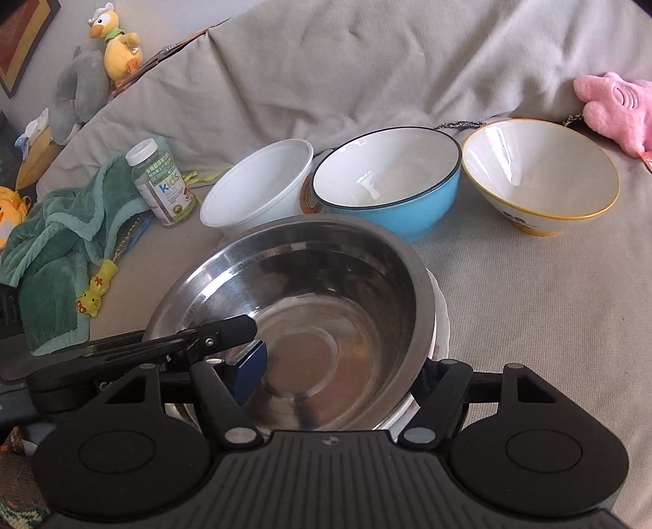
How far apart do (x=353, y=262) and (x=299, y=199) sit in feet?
0.457

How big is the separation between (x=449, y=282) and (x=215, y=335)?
182 millimetres

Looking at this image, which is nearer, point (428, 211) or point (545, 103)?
point (428, 211)

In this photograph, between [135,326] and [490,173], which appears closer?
[490,173]

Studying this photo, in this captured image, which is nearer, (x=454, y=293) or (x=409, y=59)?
(x=454, y=293)

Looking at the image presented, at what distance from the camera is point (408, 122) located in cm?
39.7

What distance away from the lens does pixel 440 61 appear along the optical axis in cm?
32.9

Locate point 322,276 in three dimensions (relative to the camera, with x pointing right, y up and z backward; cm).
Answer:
(-0.6, -0.1, -19.1)

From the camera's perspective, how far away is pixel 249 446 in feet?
0.176

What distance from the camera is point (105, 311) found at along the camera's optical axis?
1.330 feet

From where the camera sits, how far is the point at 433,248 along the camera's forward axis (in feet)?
0.863

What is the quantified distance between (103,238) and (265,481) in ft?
2.044

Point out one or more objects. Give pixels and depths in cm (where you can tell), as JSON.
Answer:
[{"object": "green towel", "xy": [61, 252]}, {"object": "round white plastic container", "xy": [257, 187], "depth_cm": 37.2}]

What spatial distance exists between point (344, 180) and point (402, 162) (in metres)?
0.066

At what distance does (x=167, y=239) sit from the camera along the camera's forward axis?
0.474 m

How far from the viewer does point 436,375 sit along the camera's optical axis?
9.4cm

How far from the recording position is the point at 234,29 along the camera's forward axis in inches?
13.84

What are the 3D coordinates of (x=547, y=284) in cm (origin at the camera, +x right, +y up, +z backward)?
(17.6, -0.7, -20.3)
